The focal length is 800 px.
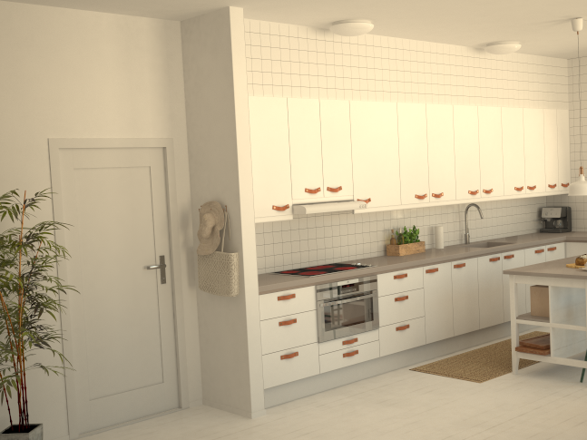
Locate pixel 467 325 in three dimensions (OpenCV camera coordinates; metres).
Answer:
(1.64, 0.99, 7.48)

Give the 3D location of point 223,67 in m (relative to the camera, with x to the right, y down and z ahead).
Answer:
(-0.49, -1.07, 5.69)

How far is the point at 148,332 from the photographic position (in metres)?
5.93

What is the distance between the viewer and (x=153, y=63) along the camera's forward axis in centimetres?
591

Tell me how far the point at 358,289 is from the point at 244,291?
1.19 meters

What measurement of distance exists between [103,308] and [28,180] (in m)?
1.04

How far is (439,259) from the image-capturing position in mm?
7150

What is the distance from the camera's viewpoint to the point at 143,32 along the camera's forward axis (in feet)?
19.2

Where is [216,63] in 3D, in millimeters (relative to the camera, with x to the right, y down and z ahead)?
(-544, -1105, 5753)

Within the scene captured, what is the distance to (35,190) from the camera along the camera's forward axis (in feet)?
17.5

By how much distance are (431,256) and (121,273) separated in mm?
2865

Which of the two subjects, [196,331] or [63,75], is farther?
[196,331]

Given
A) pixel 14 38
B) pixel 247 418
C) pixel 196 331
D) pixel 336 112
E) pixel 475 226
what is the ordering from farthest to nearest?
pixel 475 226 > pixel 336 112 > pixel 196 331 > pixel 247 418 > pixel 14 38

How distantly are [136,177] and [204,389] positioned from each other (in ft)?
5.56

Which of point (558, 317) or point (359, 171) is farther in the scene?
point (359, 171)

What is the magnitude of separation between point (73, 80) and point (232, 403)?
99.8 inches

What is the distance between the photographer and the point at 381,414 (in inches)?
223

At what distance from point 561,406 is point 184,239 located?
2.99 meters

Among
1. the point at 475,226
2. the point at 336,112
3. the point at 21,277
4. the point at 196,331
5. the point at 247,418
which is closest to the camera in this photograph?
the point at 21,277

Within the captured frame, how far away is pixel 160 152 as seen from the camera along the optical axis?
19.6 feet

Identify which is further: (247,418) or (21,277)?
(247,418)

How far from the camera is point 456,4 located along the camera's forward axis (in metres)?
5.83

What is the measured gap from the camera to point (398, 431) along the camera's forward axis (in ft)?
17.3
